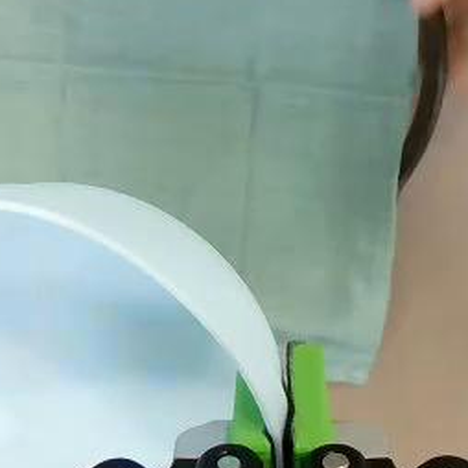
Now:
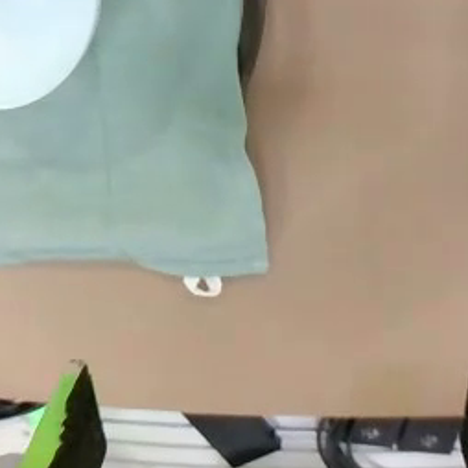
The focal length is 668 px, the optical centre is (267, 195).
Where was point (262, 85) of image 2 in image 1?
[410, 194]
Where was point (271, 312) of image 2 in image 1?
[367, 406]
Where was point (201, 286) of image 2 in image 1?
hidden
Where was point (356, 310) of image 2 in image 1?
[447, 412]
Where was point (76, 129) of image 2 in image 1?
[219, 206]
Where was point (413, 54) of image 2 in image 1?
out of view
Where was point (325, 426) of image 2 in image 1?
out of view
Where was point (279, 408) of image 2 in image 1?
out of view
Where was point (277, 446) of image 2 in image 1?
out of view
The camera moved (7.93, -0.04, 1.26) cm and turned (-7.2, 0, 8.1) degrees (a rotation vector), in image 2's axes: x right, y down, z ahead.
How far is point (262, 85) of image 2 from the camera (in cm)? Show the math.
Match in image 1: (410, 194)
Lens distortion: small
Without the rotation = (410, 194) rotated by (7.2, 0, -8.1) degrees = (404, 89)
Parallax in x = 404 - 262 = 142 px
Pixels from centre = 404 - 267 = 137 px
Depth = (focal length × move right - pixels from centre × move ahead) / parallax = (668 × 7.93 - 137 × 1.26) / 142 = (5297.24 - 172.62) / 142 = 5124.62 / 142 = 36.1 cm
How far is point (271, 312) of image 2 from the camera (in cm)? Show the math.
Match in image 1: (367, 406)
Lens distortion: too large to triangulate
Estimated depth ≈ 42.6 cm
